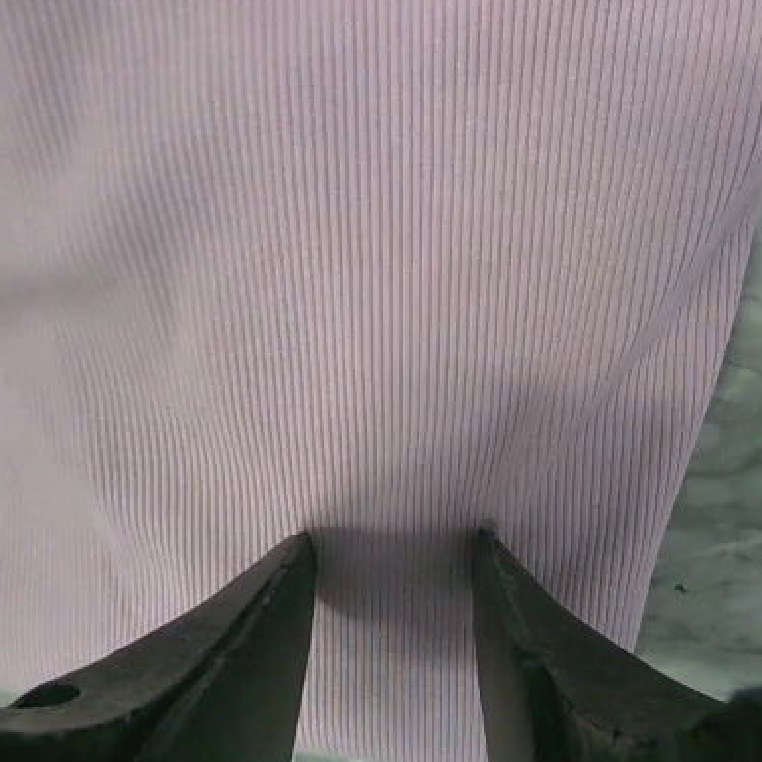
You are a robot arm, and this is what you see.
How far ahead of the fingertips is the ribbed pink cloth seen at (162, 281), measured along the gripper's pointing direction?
37mm
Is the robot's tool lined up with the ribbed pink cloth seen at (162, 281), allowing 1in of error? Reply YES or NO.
NO
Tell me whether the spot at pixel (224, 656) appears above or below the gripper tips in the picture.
below
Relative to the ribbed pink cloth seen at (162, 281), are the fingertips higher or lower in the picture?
lower
